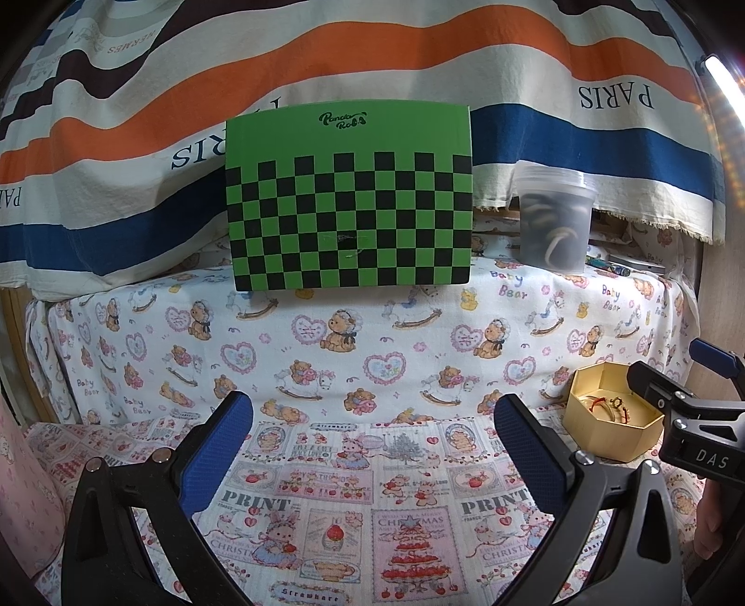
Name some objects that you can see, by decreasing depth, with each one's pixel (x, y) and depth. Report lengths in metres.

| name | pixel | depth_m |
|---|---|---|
| translucent plastic container | [556, 204] | 0.215 |
| green checkered box | [362, 193] | 0.173 |

